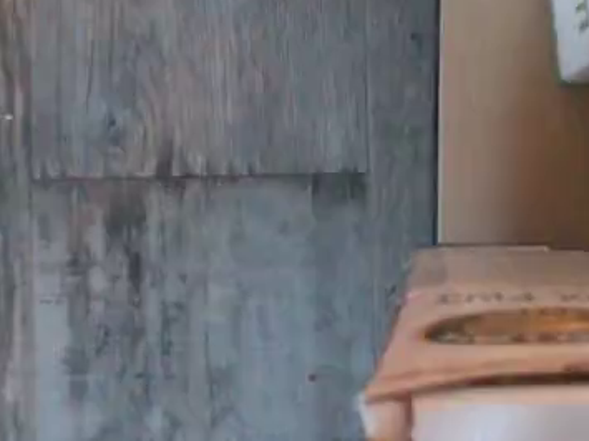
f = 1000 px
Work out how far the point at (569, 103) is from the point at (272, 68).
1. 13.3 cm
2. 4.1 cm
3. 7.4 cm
1.
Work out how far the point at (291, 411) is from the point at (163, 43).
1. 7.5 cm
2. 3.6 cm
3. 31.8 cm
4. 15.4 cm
4.
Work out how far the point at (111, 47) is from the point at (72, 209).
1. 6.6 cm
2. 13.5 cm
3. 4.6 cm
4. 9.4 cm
1.
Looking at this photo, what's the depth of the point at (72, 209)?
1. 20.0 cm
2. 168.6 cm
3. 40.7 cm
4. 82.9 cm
3.
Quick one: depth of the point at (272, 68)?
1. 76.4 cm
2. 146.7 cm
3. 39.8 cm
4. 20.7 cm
3.
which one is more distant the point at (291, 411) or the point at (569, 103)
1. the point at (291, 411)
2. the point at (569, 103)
1.
